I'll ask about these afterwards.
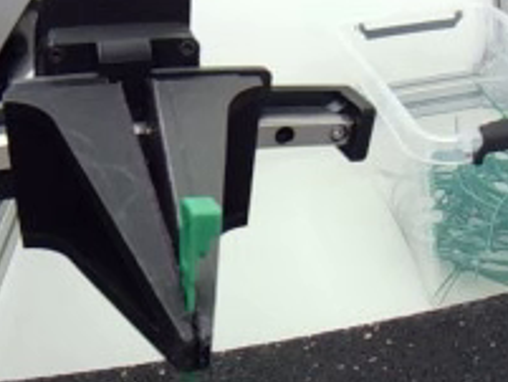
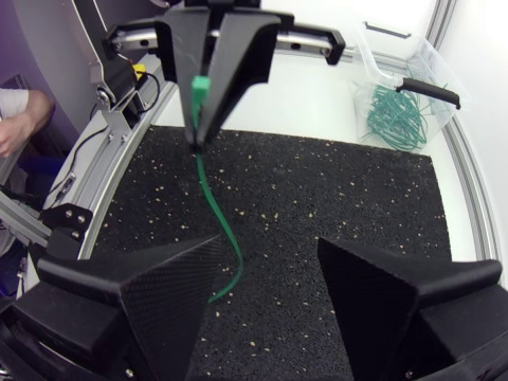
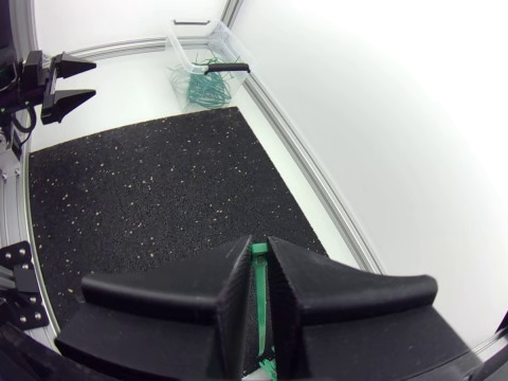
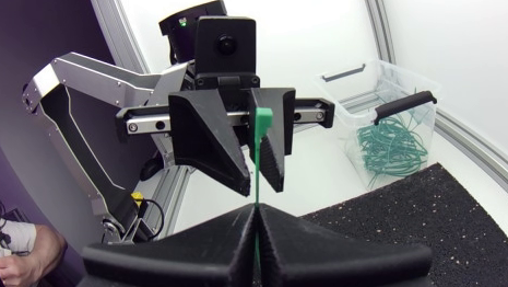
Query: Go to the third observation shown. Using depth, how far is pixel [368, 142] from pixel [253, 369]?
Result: about 547 mm
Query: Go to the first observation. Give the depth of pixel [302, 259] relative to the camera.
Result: about 549 mm
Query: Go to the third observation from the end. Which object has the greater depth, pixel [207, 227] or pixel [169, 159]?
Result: pixel [169, 159]
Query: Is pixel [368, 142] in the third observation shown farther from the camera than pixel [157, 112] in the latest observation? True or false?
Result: true
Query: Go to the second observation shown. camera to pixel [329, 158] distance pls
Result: about 399 mm
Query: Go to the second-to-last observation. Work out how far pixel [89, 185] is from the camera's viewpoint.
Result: about 414 mm
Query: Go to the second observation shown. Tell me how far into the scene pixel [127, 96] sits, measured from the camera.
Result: about 394 mm
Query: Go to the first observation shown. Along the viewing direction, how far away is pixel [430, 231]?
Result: about 428 mm
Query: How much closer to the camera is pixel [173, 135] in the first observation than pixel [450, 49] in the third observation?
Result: 137 mm
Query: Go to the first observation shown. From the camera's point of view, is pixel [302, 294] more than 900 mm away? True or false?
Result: false
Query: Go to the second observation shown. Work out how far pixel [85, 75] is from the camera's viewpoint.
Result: about 1143 mm
